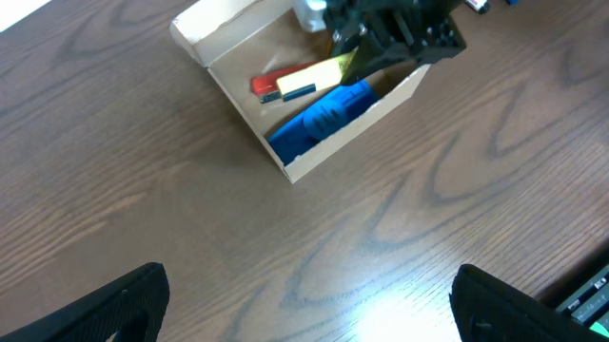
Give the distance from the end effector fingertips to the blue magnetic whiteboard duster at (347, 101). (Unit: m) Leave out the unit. 0.309
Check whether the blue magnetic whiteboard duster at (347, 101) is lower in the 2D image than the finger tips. no
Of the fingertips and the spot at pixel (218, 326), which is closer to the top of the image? the fingertips
